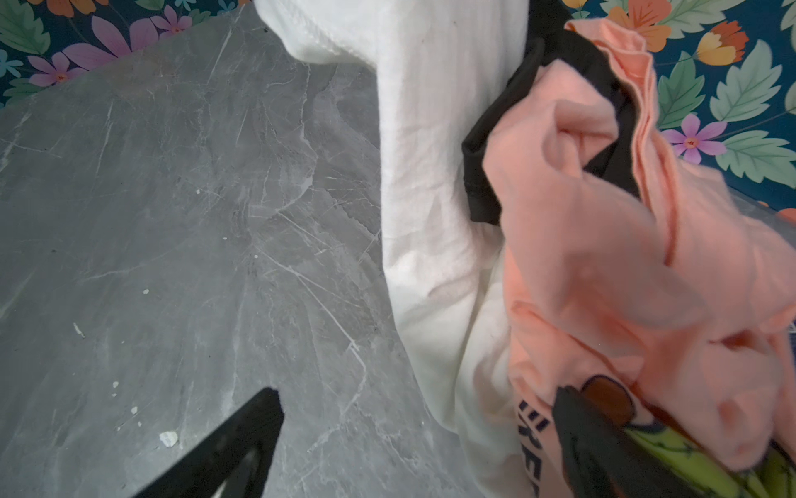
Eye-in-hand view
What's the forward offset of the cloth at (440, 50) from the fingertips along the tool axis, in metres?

0.058 m

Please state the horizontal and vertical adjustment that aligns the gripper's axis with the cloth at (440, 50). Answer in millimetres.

Right by 10 mm / up by 99 mm

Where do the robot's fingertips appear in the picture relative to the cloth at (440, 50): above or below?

Below

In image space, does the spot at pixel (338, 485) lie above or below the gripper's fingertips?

Below

